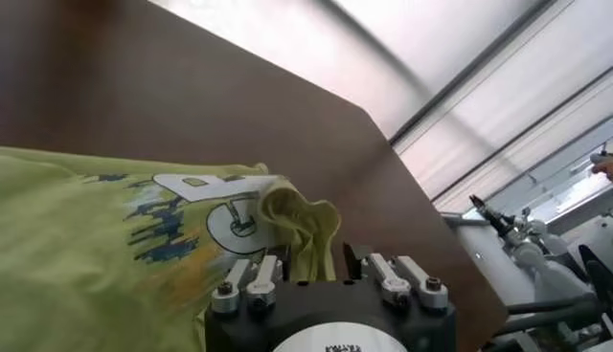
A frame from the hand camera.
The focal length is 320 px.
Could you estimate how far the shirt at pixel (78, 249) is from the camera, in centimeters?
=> About 18.8 centimeters
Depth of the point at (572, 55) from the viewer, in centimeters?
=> About 145.2 centimeters
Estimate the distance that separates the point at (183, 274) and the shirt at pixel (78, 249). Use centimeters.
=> About 6.7 centimeters
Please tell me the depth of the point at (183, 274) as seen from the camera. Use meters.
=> About 0.225 meters
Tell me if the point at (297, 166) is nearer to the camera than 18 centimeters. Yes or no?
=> No
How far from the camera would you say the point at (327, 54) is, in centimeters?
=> About 90.7 centimeters
